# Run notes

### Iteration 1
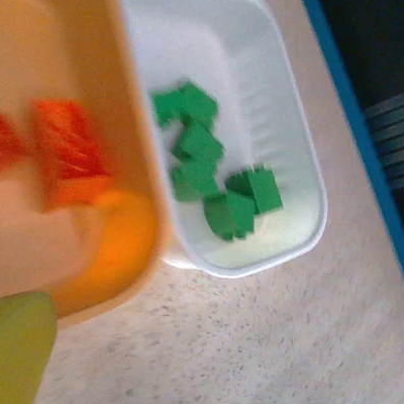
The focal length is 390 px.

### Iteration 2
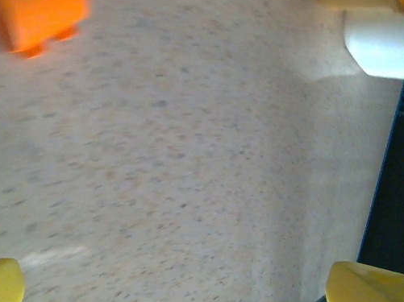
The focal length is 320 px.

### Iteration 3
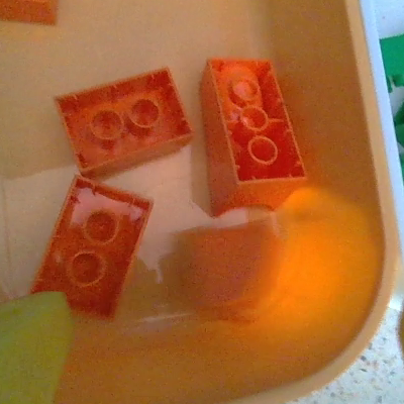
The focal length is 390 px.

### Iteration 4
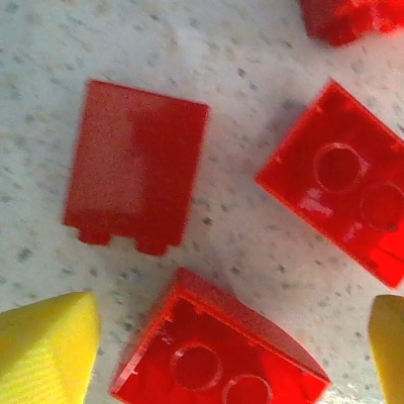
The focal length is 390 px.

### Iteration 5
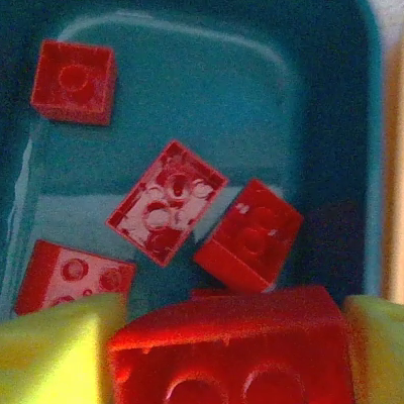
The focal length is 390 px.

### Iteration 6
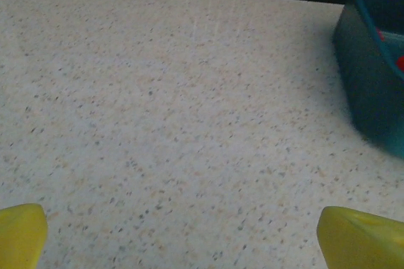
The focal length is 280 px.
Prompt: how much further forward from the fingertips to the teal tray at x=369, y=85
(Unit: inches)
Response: 5.8 inches.

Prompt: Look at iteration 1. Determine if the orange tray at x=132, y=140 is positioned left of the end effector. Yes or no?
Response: Yes.

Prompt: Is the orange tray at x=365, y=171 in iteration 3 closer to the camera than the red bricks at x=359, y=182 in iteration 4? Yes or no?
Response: No.

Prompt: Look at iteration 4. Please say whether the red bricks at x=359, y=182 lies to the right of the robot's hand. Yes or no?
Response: Yes.

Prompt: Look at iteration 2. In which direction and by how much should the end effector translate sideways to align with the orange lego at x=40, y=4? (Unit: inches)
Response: 1.8 inches left.

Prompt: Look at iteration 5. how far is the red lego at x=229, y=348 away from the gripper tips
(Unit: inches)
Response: 0.7 inches.

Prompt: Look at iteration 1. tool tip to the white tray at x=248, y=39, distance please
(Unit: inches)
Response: 13.1 inches.

